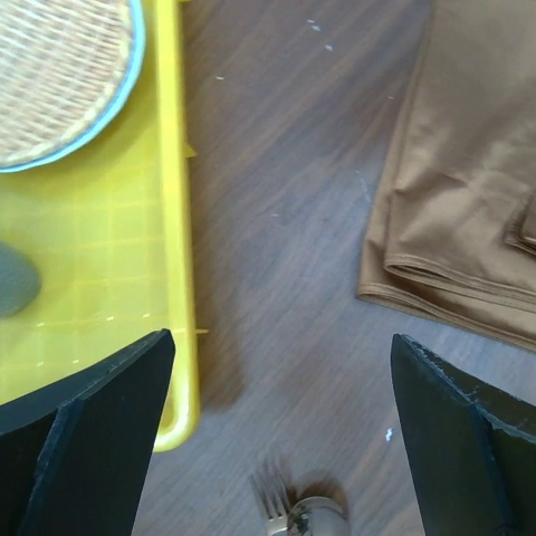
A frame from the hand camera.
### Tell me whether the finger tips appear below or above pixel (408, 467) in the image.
above

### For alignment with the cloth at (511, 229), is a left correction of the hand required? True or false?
false

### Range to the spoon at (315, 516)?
10.2 in

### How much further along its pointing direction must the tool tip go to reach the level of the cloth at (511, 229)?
5.5 in

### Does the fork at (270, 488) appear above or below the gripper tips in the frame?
below

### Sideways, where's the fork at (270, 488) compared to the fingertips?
0.6 in left

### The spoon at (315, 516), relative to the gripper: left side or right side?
right

